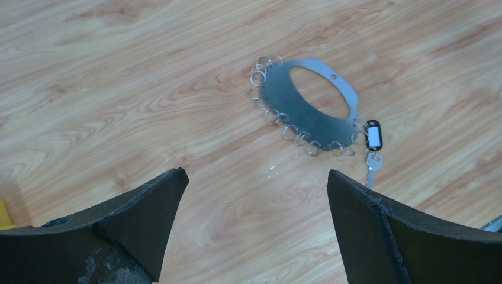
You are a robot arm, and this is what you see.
Moving left or right — which one takes the gripper toward the black oblong tag?
A. right
B. left
-> A
Looking across the image horizontally, which side of the small key are the gripper fingers on?
A. left
B. right
-> A
Is the gripper's fingertip position past the small key after moving 6 centimetres forward?
A. Yes
B. No
-> B
